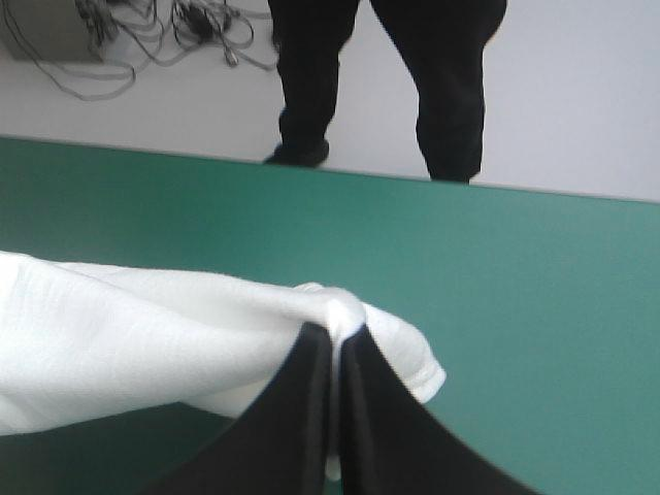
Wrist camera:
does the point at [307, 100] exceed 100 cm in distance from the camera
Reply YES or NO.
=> YES
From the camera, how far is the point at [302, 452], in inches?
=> 2.7
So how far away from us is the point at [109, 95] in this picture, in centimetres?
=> 180.5
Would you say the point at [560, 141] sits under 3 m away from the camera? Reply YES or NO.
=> YES
